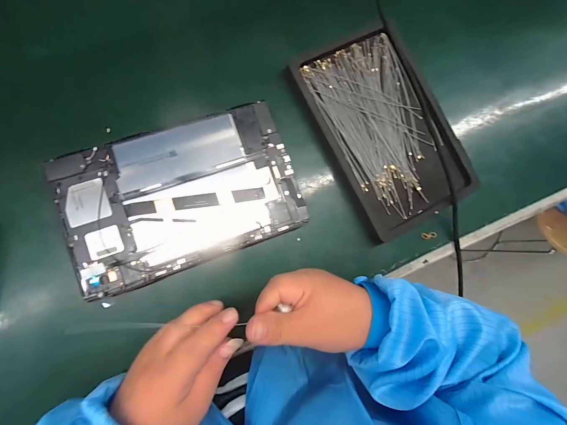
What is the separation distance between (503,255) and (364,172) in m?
1.152

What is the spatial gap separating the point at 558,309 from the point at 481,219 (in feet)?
3.658

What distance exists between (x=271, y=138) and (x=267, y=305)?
0.184 m

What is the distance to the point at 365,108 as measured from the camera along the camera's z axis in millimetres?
347

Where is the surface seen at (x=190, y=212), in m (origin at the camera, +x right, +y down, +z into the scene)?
(-0.100, 0.000, 0.298)

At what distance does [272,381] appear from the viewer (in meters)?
0.275

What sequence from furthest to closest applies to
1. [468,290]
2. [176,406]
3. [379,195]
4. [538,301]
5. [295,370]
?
[468,290]
[538,301]
[379,195]
[295,370]
[176,406]

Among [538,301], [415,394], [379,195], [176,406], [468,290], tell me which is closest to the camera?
[176,406]

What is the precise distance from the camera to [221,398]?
0.882 feet

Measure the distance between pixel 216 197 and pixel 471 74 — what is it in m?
0.382

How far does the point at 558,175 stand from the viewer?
41.2 centimetres

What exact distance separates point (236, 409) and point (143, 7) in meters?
0.448

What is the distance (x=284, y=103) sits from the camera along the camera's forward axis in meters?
0.363

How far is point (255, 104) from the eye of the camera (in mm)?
315

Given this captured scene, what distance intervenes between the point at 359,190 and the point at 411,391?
0.206 m

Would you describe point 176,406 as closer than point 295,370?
Yes

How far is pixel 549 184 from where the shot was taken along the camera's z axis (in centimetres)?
40.5

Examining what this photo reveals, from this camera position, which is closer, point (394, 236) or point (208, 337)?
point (208, 337)

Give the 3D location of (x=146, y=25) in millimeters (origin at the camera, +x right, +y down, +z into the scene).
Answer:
(-165, -224, 334)

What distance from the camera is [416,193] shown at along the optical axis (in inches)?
13.68

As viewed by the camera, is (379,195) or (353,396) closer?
(353,396)

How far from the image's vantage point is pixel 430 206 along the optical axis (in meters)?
0.344

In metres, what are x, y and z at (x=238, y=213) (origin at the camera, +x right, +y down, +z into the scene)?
(-0.049, 0.001, 0.303)
